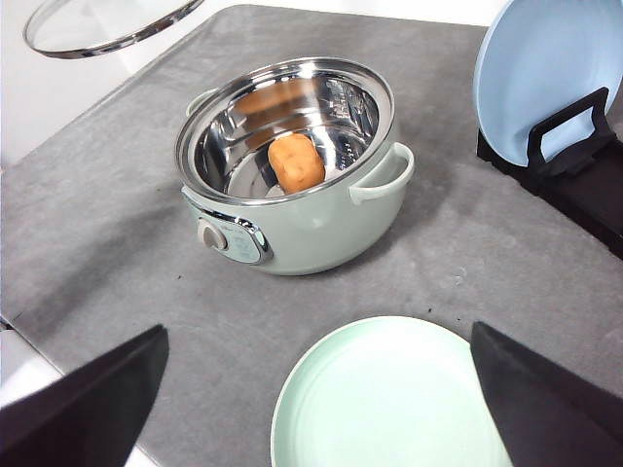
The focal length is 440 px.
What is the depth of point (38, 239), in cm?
64.2
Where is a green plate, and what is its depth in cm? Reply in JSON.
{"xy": [389, 399], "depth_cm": 38.6}
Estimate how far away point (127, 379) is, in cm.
9.8
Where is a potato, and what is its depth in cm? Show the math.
Location: (297, 161)
Edges: (274, 171), (317, 153)
Size in the image = sqrt((317 - 274)^2 + (171 - 153)^2) = 47 px
Real size ≈ 5.3 cm
Distance = focal length * real size / size in the image = 440 * 5.3 / 47 = 49.6 cm
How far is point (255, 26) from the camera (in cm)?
93.5
